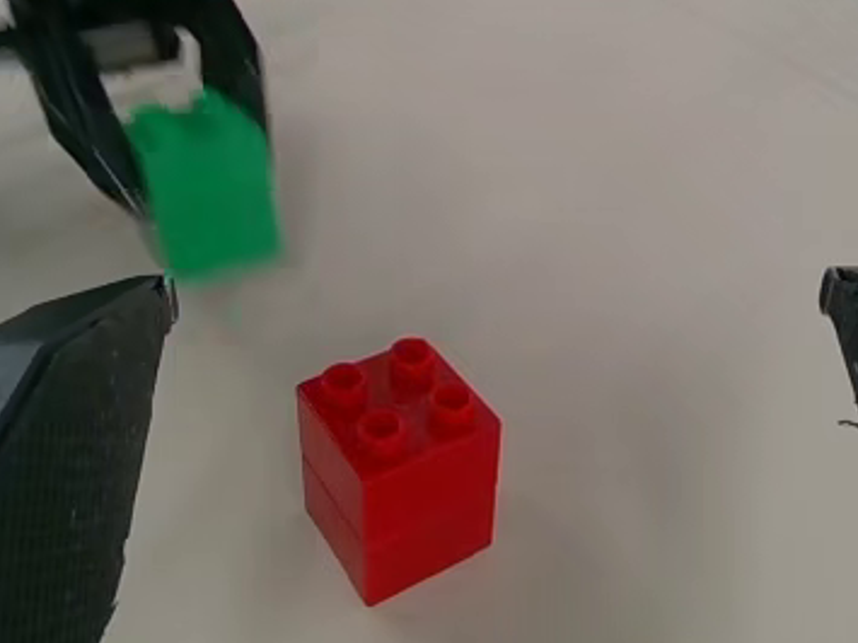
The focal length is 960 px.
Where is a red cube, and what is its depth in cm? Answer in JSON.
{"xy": [397, 465], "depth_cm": 19.1}
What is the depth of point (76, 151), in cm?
26.8
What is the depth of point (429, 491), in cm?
19.9
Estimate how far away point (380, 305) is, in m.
0.29
